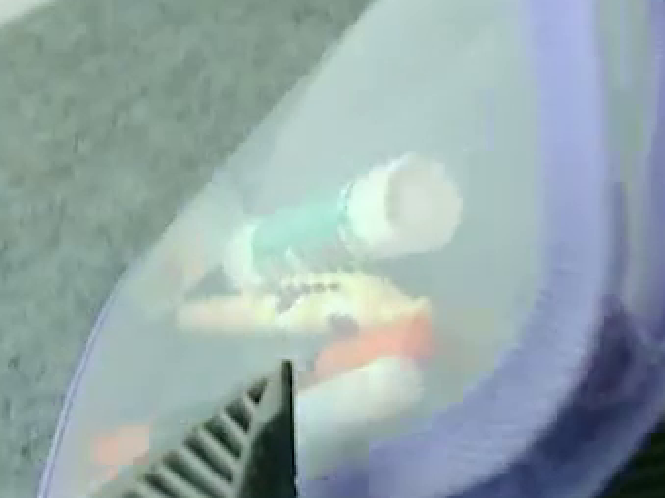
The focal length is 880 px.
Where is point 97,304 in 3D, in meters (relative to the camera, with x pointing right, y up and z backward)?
(-0.081, -0.019, -0.309)

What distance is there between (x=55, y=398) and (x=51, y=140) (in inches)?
4.83

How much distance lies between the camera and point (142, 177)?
343 mm

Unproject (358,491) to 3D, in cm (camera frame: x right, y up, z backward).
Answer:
(0.4, -3.4, -12.3)

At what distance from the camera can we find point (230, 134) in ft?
1.146

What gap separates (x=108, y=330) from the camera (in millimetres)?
292

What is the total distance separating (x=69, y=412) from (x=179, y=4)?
0.680ft

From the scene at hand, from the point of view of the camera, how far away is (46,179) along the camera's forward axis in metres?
0.352

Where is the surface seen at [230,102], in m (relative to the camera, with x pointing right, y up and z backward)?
(-0.041, 0.059, -0.360)

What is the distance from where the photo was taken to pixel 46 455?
27.4cm

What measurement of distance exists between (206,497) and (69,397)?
19.7cm

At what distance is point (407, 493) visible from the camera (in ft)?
0.376

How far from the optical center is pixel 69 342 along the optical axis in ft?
0.988

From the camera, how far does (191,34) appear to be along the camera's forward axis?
15.44 inches

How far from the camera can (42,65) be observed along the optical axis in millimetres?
396
